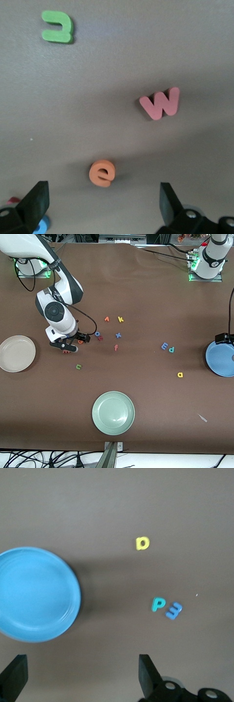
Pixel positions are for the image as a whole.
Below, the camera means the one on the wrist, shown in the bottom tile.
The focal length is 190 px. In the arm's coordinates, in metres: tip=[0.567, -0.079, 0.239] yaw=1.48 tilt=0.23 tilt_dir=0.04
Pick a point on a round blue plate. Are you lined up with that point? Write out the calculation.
Round blue plate: pixel (29, 593)
Going straight down, the gripper lands at: (86, 581)
Gap right in the picture: about -0.118 m
Gap up in the picture: about -0.022 m
Picture right, in the arm's axes = (cos(yaw), sin(yaw)) = (cos(1.48), sin(1.48)) = (0.091, 0.996)
Picture up, in the arm's axes = (-sin(yaw), cos(yaw)) = (-0.996, 0.091)
Move = gap right * picture right + gap up * picture up = -0.118 * (0.091, 0.996) + (-0.022) * (-0.996, 0.091) = (0.011, -0.120) m
New position = tip + move = (0.567, -0.079) + (0.011, -0.120) = (0.578, -0.199) m
Distance to move = sqrt(0.011^2 + (-0.120)^2) = 0.121 m
Lined up (within 0.02 m)? 0.121 >= 0.02, so no
